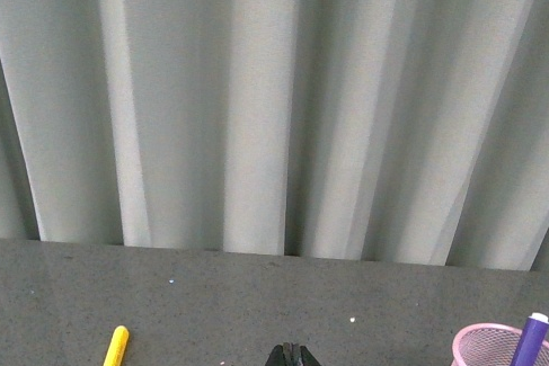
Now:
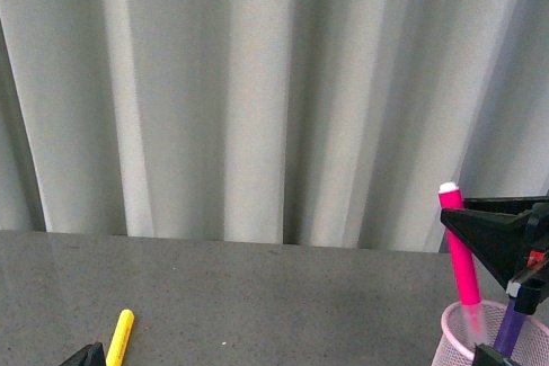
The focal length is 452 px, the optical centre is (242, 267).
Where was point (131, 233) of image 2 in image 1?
[127, 243]
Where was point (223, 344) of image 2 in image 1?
[222, 363]
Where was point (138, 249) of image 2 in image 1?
[134, 260]
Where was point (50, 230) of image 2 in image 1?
[44, 239]
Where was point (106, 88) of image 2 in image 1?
[102, 93]
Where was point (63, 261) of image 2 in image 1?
[57, 272]
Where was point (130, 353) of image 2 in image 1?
out of view
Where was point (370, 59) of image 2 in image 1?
[377, 66]
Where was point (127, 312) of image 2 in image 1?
[122, 328]
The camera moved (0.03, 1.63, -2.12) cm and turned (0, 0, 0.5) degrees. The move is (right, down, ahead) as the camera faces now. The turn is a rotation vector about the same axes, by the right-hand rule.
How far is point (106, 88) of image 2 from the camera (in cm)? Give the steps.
Match in image 1: (102, 93)
Lens distortion: small
Corrected for the turn = (102, 93) rotated by (0, 0, -0.5) degrees = (100, 94)
Shift in x = 100 - 106 = -6 px, too small to triangulate
Depth ~ 58.8 cm
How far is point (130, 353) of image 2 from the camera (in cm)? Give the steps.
Match in image 1: out of view, so can't triangulate
Depth ~ 45.8 cm
